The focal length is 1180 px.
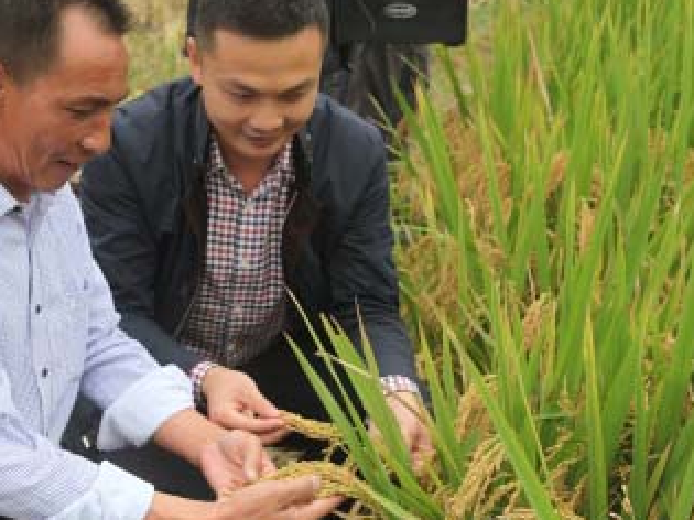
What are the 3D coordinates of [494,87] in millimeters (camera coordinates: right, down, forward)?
(334, -394, 2744)

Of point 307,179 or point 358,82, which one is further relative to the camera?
point 358,82

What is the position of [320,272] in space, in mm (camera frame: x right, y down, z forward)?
(-47, 21, 2077)

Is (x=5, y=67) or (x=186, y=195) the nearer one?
(x=5, y=67)

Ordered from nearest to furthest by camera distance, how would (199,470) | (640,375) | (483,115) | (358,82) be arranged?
1. (640,375)
2. (199,470)
3. (483,115)
4. (358,82)

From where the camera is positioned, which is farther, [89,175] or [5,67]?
[89,175]

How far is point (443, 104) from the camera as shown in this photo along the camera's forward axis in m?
4.28

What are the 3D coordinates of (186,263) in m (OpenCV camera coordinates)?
(-0.28, 0.01, 2.02)

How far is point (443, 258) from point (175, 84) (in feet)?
1.84

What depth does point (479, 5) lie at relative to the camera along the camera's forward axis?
25.8 feet

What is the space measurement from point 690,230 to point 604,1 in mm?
1940

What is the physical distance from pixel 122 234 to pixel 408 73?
1987 mm

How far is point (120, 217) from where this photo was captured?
197cm

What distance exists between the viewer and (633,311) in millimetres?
1523

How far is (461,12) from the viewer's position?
284cm

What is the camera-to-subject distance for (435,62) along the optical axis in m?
5.27

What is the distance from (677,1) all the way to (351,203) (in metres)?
1.59

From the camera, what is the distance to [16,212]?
58.9 inches

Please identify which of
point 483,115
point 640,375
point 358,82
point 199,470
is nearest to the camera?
point 640,375

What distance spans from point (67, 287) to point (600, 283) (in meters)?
0.79

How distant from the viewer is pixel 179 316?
6.75ft

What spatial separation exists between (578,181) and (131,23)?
939 millimetres

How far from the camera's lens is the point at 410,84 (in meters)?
3.77
